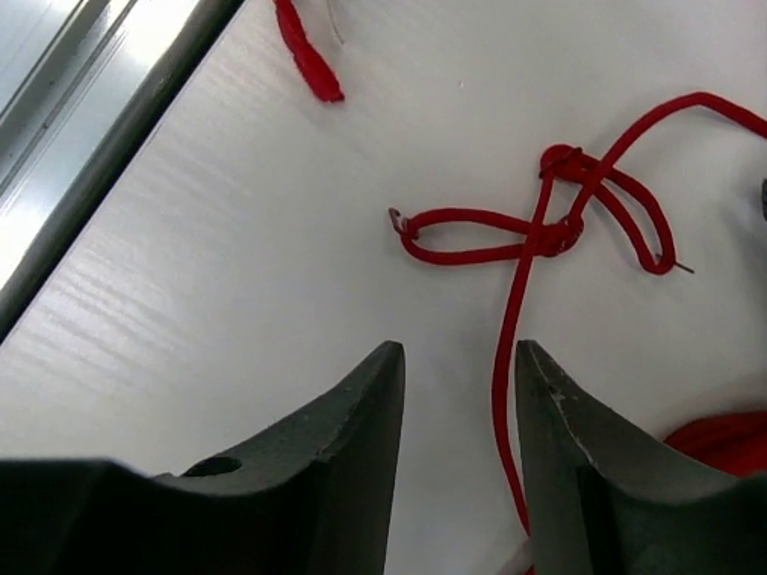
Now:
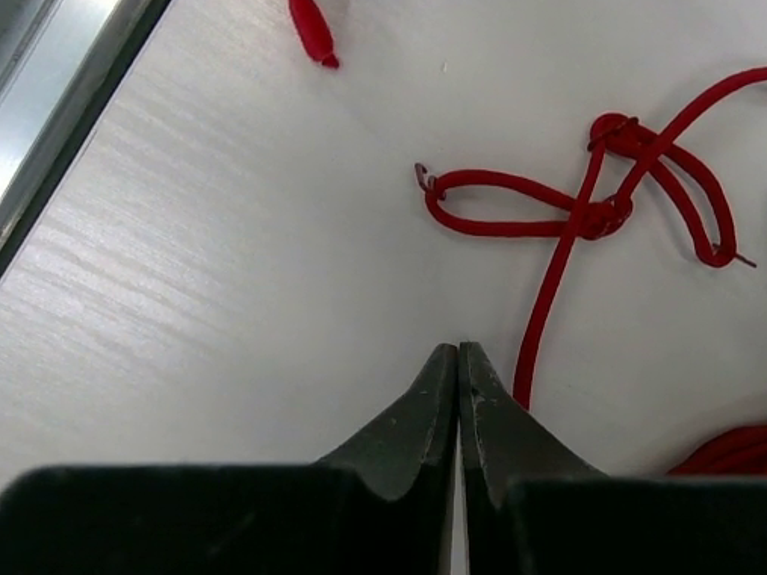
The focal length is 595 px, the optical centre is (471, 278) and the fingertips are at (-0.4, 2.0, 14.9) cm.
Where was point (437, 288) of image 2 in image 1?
[414, 311]
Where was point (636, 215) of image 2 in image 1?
[586, 233]
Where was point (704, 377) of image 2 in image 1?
[655, 374]
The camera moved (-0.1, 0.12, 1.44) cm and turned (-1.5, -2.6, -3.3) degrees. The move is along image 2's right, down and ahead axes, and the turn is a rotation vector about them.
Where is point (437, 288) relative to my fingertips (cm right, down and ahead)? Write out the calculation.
Same point in image 1: (414, 311)
Lens distortion: small
Corrected for the turn = (414, 311) rotated by (1.5, 2.6, 3.3) degrees = (440, 293)
Shift in y = 293 − 288 = 5 px, too small to triangulate
Depth by eye ≈ 14.7 cm
Right of the camera = (x − centre x) × depth ÷ focal length = (437 − 471) × 14.7 ÷ 595 = -0.8 cm
Down from the camera = (y − centre y) × depth ÷ focal length = (288 − 278) × 14.7 ÷ 595 = 0.2 cm
Offset = (right, down, depth) − fingertips = (-0.8, 0.2, 14.7) − (-0.4, 2.0, 14.9) = (-0.4, -1.8, -0.2) cm
Between the fingers? maybe
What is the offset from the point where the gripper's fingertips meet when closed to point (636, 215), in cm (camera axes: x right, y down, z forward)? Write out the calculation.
Same point in image 1: (586, 233)
Lens distortion: small, but there's too little parallax to triangulate reliably
Depth by eye ≈ 15.5 cm
Right of the camera = (x − centre x) × depth ÷ focal length = (636 − 471) × 15.5 ÷ 595 = 4.3 cm
Down from the camera = (y − centre y) × depth ÷ focal length = (215 − 278) × 15.5 ÷ 595 = -1.6 cm
Offset = (right, down, depth) − fingertips = (4.3, -1.6, 15.5) − (-0.4, 2.0, 14.9) = (4.7, -3.6, 0.6) cm
Between the fingers? no
